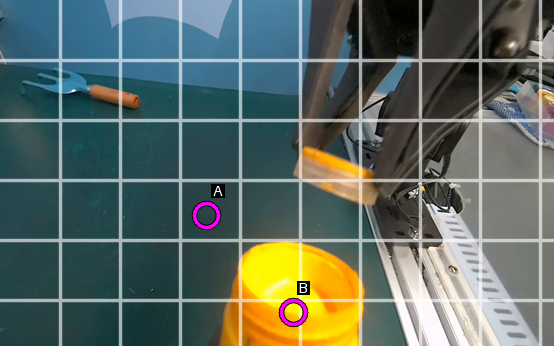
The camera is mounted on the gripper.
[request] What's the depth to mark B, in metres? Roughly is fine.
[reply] 0.06 metres.
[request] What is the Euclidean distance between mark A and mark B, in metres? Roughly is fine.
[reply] 0.28 metres.
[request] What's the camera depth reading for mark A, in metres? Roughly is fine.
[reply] 0.33 metres.
